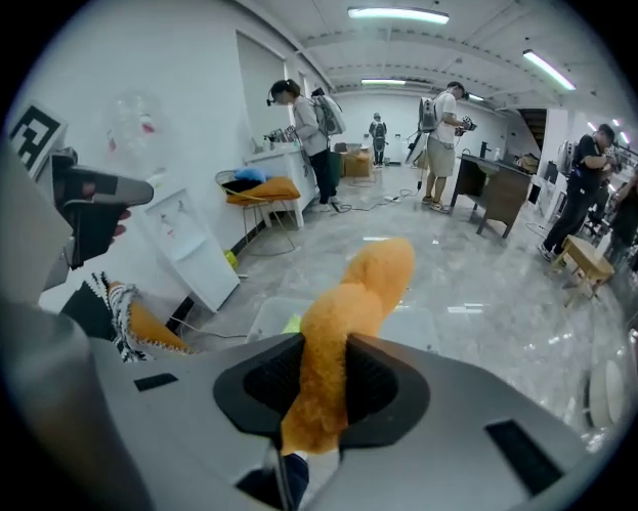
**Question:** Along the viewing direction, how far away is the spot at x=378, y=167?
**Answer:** ~424.0 cm.

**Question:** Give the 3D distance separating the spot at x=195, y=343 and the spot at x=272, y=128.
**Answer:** ~247.0 cm.

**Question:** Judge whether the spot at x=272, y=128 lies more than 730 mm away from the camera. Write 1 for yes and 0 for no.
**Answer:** 1

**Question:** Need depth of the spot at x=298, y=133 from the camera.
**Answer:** ~122.3 cm.

